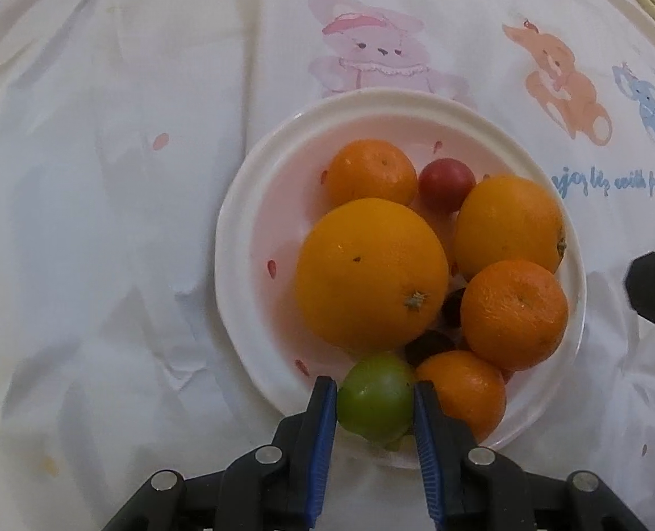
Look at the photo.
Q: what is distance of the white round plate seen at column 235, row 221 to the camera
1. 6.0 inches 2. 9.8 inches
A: 1
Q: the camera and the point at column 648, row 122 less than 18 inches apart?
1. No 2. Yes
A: 2
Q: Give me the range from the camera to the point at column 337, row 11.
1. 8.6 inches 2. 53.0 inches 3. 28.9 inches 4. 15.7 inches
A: 1
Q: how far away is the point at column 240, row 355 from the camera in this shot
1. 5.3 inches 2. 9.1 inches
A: 1
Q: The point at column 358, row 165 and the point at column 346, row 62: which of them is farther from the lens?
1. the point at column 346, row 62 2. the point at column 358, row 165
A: 1
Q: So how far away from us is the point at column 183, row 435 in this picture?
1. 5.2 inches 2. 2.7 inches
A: 1
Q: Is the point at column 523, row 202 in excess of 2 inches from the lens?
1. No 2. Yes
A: 2
